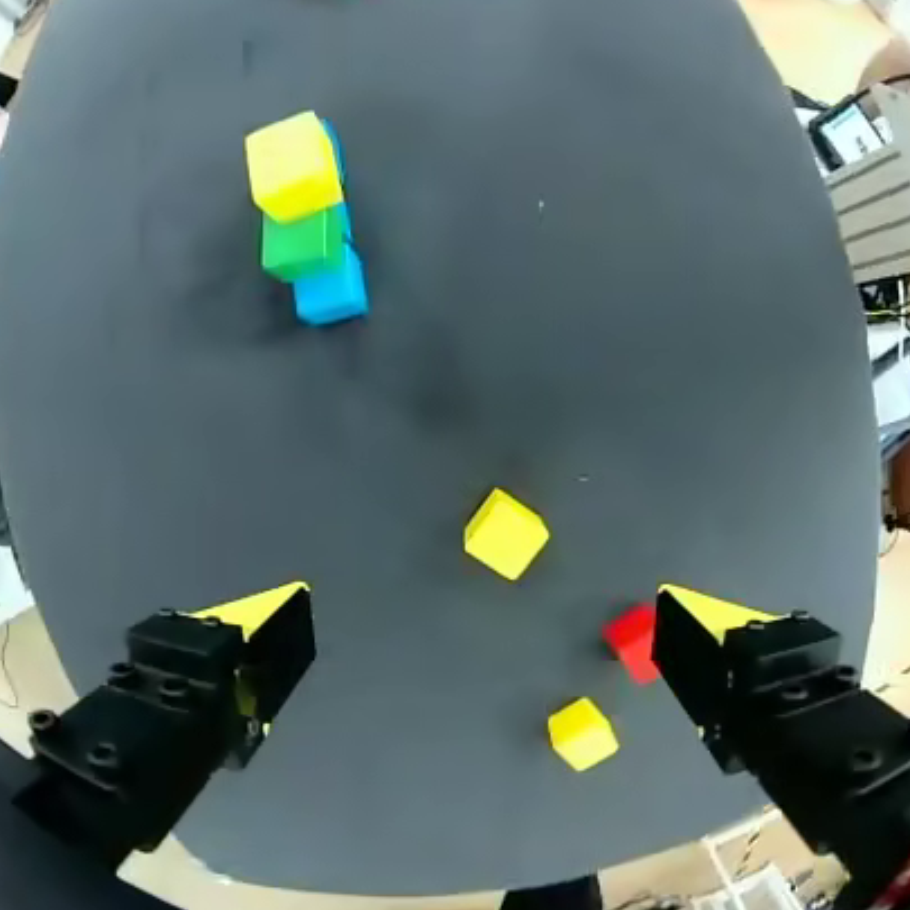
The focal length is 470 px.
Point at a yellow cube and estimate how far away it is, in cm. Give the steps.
Pixel: (506, 533)
Edges: (485, 564), (524, 506)
Size in pixels = √((524 - 485)² + (564 - 506)²) = 70 px
True size ≈ 3.4 cm
Depth = focal length × true size / size in pixels = 470 × 3.4 / 70 = 22.8 cm
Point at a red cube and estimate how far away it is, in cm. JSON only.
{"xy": [630, 632], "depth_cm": 23.6}
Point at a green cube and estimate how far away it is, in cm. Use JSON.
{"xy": [306, 246], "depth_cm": 18.0}
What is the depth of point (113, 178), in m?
0.226
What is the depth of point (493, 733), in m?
0.257
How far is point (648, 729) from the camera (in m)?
0.262
